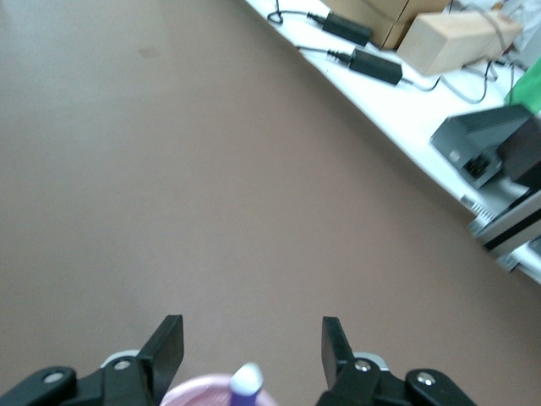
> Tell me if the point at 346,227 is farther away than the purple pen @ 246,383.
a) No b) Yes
b
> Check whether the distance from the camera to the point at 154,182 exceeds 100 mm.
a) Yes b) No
a
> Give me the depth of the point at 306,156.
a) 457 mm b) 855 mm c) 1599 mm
a
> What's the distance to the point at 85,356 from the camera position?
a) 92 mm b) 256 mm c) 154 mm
b
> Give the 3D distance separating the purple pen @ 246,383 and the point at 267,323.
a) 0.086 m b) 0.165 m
a
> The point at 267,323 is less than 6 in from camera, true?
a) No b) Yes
a
